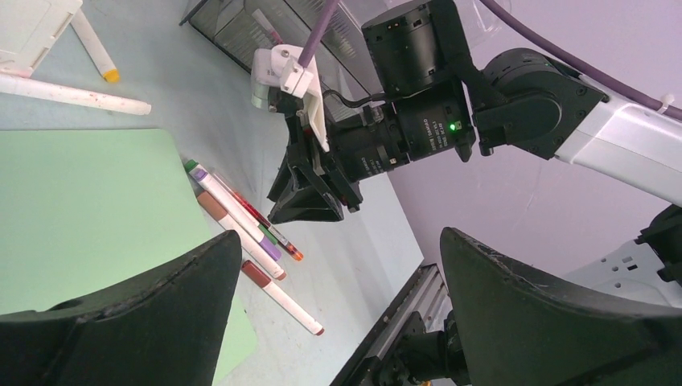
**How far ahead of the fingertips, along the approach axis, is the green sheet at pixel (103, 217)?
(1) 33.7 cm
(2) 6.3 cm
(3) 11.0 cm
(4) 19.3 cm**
(2) 6.3 cm

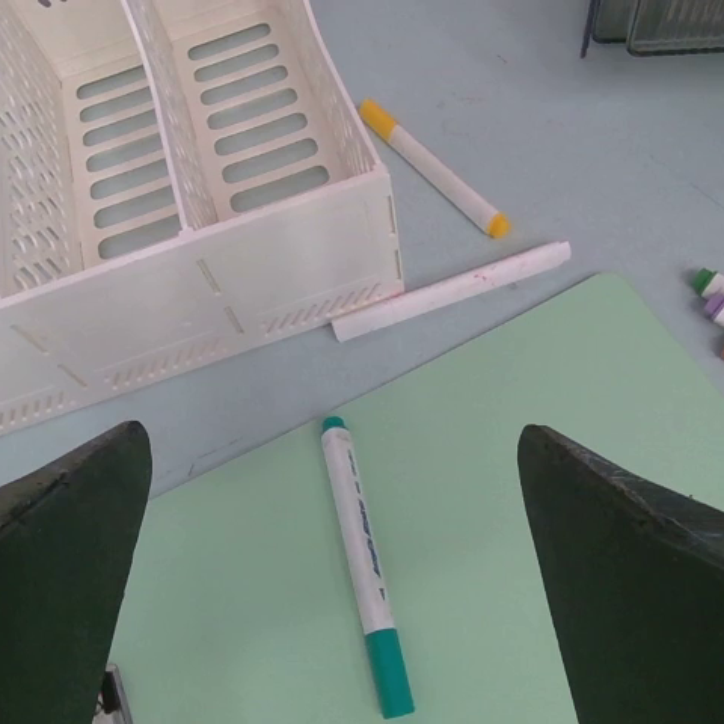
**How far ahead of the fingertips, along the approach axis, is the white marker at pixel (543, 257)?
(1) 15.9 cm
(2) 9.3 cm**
(1) 15.9 cm

